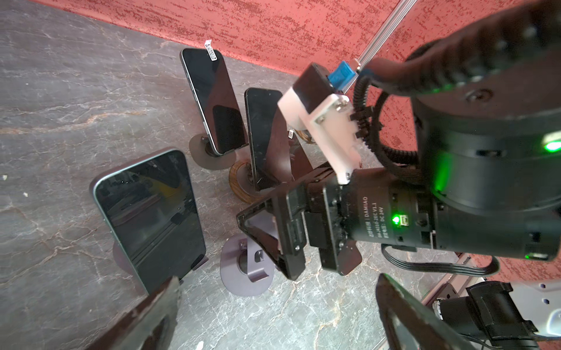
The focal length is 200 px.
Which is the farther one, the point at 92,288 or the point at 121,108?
the point at 121,108

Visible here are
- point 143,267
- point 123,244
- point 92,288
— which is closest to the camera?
point 123,244

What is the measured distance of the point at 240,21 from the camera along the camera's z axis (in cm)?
54.6

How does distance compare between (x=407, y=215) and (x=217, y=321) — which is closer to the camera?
(x=407, y=215)

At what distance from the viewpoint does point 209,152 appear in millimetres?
360

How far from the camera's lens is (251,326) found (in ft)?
0.827

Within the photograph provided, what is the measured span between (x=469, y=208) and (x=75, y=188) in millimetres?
373

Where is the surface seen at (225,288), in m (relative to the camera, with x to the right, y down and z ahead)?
(-0.070, 0.142, 0.262)

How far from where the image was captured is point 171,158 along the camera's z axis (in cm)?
17.2

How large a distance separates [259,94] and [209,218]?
0.193 meters

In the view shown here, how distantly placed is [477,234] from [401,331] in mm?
72

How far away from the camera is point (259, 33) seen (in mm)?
591

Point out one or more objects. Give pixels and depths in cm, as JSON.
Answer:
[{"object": "wood-base phone", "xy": [266, 136], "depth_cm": 31.0}, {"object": "tabbed phone", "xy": [212, 100], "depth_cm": 30.0}]

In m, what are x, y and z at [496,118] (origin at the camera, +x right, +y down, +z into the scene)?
(0.067, -0.016, 0.061)

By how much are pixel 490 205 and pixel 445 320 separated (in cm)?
43.2

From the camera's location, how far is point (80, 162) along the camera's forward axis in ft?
0.860

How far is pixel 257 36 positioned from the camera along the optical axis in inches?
23.43

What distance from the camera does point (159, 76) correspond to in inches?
16.17
